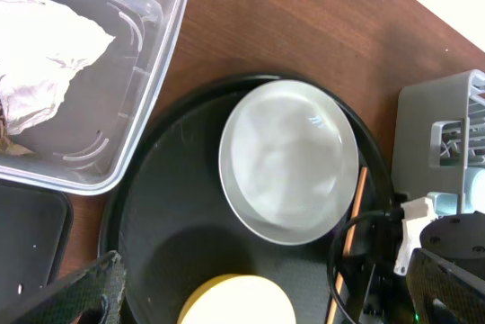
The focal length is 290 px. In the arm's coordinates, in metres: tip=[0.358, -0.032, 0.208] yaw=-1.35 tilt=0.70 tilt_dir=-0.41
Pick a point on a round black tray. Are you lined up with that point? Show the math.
Round black tray: pixel (180, 237)
Going straight down, the gripper lands at: (170, 213)
Error right in the picture ≈ 0.010 m
Error up in the picture ≈ -0.024 m
Picture right, in the arm's axes = (cos(yaw), sin(yaw)) = (cos(-1.35), sin(-1.35)) = (0.219, -0.976)
Picture up, in the arm's axes = (-sin(yaw), cos(yaw)) = (0.976, 0.219)
Move = error right × picture right + error up × picture up = 0.010 × (0.219, -0.976) + (-0.024) × (0.976, 0.219) = (-0.021, -0.015) m
New position = tip + move = (0.358, -0.032) + (-0.021, -0.015) = (0.337, -0.047) m
Distance to move = √((-0.021)² + (-0.015)²) = 0.026 m
Lined up (within 0.02 m)? 0.026 ≥ 0.02, so no
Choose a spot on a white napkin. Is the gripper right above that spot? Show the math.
White napkin: pixel (44, 41)
Going straight down, the gripper lands at: (170, 213)
Error right in the picture ≈ -0.106 m
Error up in the picture ≈ 0.136 m
Picture right, in the arm's axes = (cos(yaw), sin(yaw)) = (cos(-1.35), sin(-1.35)) = (0.219, -0.976)
Picture up, in the arm's axes = (-sin(yaw), cos(yaw)) = (0.976, 0.219)
Move = error right × picture right + error up × picture up = -0.106 × (0.219, -0.976) + 0.136 × (0.976, 0.219) = (0.110, 0.133) m
New position = tip + move = (0.358, -0.032) + (0.110, 0.133) = (0.468, 0.101) m
Distance to move = √(0.110² + 0.133²) = 0.173 m
Lined up (within 0.02 m)? 0.173 ≥ 0.02, so no
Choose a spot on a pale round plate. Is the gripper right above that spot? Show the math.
Pale round plate: pixel (289, 153)
Going straight down, the gripper lands at: (170, 213)
Error right in the picture ≈ 0.135 m
Error up in the picture ≈ 0.069 m
Picture right, in the arm's axes = (cos(yaw), sin(yaw)) = (cos(-1.35), sin(-1.35)) = (0.219, -0.976)
Picture up, in the arm's axes = (-sin(yaw), cos(yaw)) = (0.976, 0.219)
Move = error right × picture right + error up × picture up = 0.135 × (0.219, -0.976) + 0.069 × (0.976, 0.219) = (0.097, -0.117) m
New position = tip + move = (0.358, -0.032) + (0.097, -0.117) = (0.455, -0.149) m
Distance to move = √(0.097² + (-0.117)²) = 0.152 m
Lined up (within 0.02 m)? 0.152 ≥ 0.02, so no
